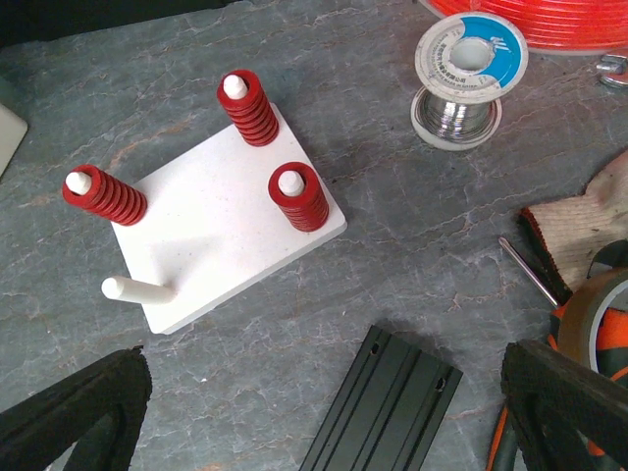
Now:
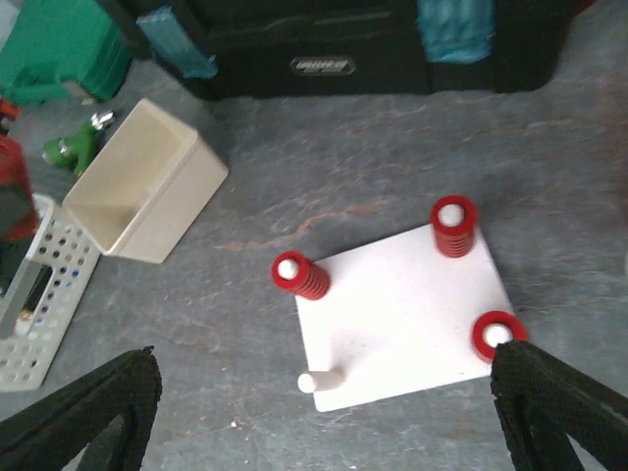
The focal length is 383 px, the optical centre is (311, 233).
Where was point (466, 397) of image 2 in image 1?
[298, 275]
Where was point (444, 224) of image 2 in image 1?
[229, 96]
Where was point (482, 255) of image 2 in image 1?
[288, 138]
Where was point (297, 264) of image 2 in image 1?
[89, 175]
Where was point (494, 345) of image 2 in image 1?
[288, 192]
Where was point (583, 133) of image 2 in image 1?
[360, 17]
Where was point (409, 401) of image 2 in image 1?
[247, 297]
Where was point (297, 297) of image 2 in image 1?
[113, 225]
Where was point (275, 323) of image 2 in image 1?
[99, 265]
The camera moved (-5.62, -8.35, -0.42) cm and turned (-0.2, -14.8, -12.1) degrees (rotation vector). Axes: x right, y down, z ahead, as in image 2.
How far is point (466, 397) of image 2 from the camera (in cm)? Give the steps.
Match in image 1: (298, 275)
Lens distortion: small
With the camera's turn undone = (298, 275) rotated by (0.2, 14.8, 12.1) degrees = (389, 281)
Disparity in y = 281 - 397 = -116 px
Pixels from centre = 281 - 233 = 48 px
Depth = (focal length · move down - pixels from centre · move ahead) / disparity = (383 · (-8.35) - 48 · (-0.42)) / (-116) = (-3198.05 - (-20.16)) / (-116) = -3177.89 / (-116) = 27.4 cm
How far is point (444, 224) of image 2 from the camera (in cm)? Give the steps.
Match in image 1: (229, 96)
Lens distortion: small
With the camera's turn undone = (229, 96) rotated by (0.2, 14.8, 12.1) degrees = (359, 92)
Disparity in y = 92 - 224 = -132 px
Pixels from centre = 92 - 233 = -141 px
Depth = (focal length · move down - pixels from centre · move ahead) / disparity = (383 · (-8.35) - (-141) · (-0.42)) / (-132) = (-3198.05 - 59.22) / (-132) = -3257.27 / (-132) = 24.7 cm
